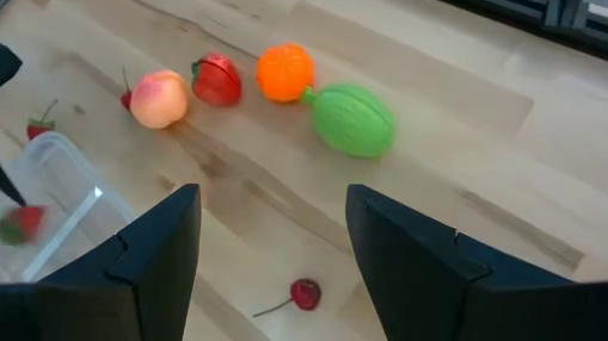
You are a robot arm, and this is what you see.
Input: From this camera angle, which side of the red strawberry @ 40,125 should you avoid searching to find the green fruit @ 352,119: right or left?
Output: left
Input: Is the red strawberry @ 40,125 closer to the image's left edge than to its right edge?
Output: yes
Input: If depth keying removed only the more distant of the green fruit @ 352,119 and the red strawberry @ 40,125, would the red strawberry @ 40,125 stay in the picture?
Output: no
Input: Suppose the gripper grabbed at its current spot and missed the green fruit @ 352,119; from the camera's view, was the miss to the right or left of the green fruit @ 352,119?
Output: left
